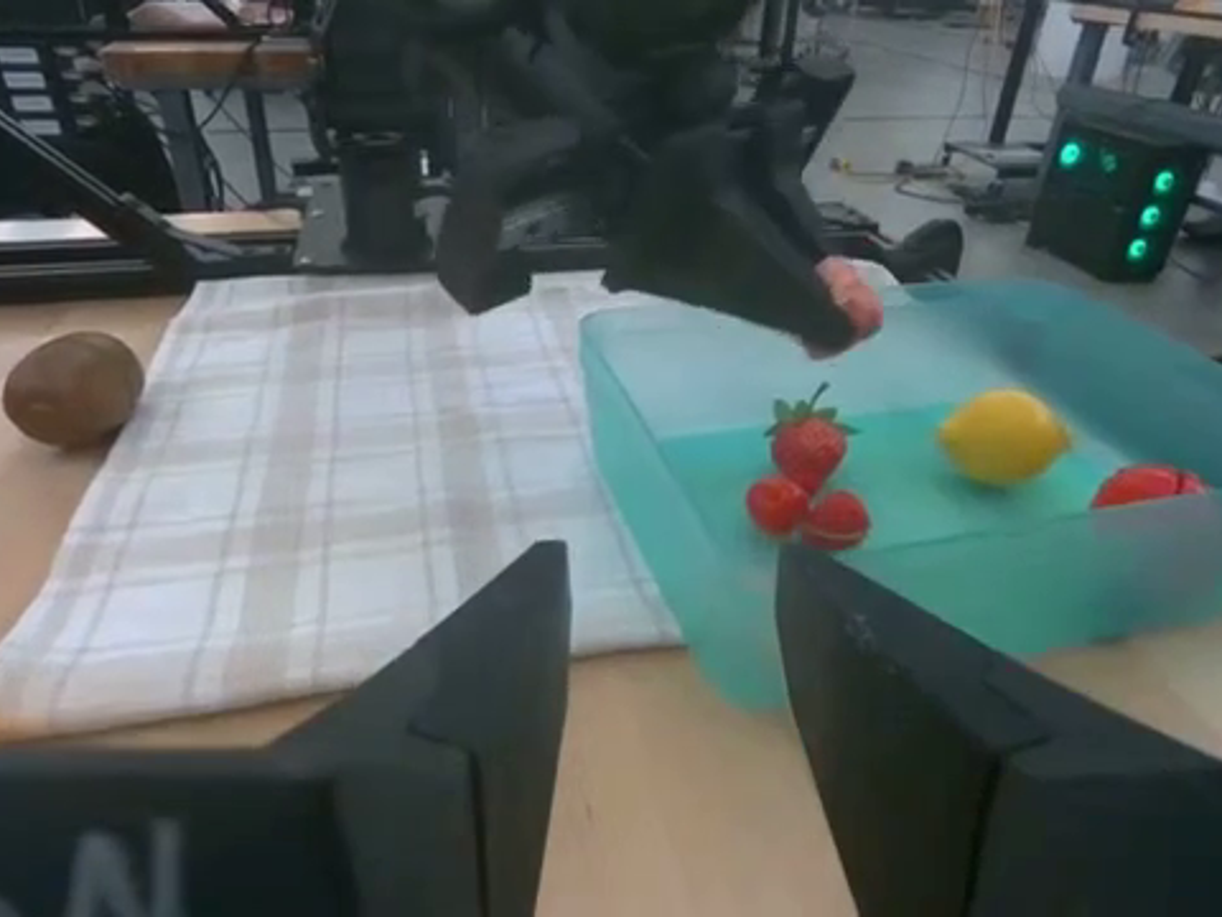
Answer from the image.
**As the image shows it, is the lemon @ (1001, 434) left or right of the strawberry @ (810, 436)?**
Right

**Do you think the lemon is narrow enough for the gripper fingers if they open to 1 inch? (yes/no)**
No

